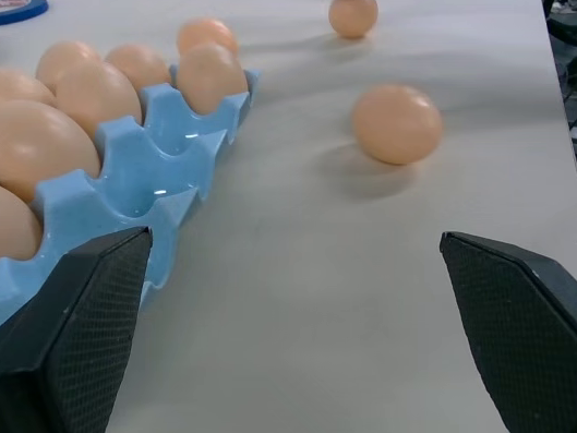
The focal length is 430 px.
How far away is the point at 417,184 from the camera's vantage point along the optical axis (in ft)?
0.760

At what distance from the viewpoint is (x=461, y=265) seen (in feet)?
0.321

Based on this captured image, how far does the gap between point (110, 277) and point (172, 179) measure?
13.4cm

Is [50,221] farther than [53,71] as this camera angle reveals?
No

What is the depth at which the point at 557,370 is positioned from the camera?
0.066 meters

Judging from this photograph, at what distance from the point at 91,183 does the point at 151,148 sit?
37mm

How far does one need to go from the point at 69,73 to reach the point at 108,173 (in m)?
0.069

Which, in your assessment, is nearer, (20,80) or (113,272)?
(113,272)

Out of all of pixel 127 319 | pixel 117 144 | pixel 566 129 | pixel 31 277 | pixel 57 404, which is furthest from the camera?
pixel 566 129

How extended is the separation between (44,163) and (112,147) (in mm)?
31

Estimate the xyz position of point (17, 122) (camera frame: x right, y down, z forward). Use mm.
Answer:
(-112, -39, 171)

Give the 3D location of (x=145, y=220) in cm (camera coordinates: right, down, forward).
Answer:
(-5.7, 0.2, 16.8)

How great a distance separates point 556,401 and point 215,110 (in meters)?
0.215

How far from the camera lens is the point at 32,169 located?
16.7 cm

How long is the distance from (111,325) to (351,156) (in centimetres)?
19.7

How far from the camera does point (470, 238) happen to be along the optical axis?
9.8cm

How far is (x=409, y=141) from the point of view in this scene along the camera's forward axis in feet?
0.730

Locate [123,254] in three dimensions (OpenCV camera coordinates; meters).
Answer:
(-0.033, 0.008, 0.084)

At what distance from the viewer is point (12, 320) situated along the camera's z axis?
2.39 inches

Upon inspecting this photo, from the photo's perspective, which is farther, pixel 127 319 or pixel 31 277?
pixel 31 277

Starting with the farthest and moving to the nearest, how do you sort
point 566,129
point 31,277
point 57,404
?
point 566,129
point 31,277
point 57,404

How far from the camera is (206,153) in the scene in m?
0.202

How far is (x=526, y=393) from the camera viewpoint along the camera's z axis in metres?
0.073
